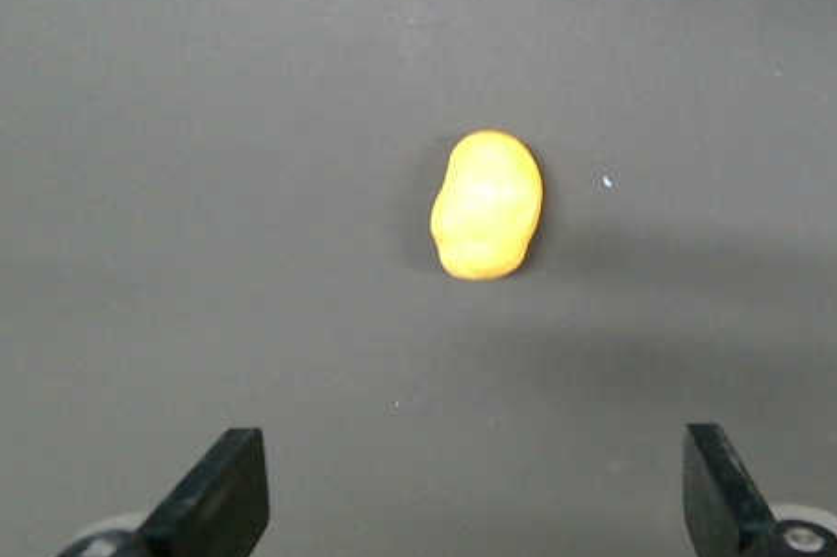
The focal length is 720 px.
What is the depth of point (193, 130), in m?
0.476
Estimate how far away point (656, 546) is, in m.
0.520
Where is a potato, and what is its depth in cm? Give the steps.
Pixel: (486, 204)
Edges: (463, 278), (513, 137)
Size in pixels = sqrt((513 - 463)^2 + (278 - 137)^2) = 150 px
True size ≈ 9.3 cm
Depth = focal length * true size / size in pixels = 720 * 9.3 / 150 = 44.6 cm
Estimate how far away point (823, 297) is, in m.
0.484
